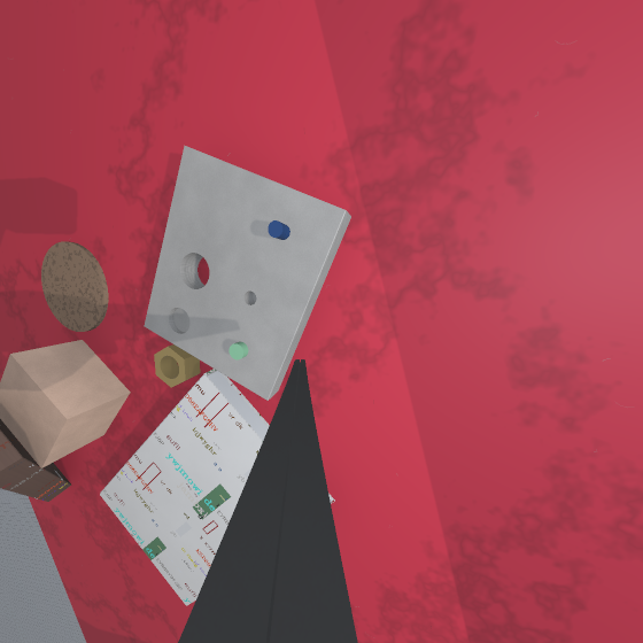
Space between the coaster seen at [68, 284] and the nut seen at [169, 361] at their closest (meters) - 0.082m
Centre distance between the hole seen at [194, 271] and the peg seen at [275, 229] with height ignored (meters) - 0.078m
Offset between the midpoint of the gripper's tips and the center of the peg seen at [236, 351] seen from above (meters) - 0.064m
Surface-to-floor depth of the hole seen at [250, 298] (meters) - 0.012m
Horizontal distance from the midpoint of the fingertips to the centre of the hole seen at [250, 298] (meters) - 0.061m
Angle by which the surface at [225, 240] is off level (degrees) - 0 deg
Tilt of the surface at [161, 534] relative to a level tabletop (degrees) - 0 deg
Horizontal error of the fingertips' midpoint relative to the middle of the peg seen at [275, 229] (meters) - 0.078m
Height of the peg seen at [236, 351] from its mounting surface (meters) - 0.006m
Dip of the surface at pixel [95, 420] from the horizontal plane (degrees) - 90 deg
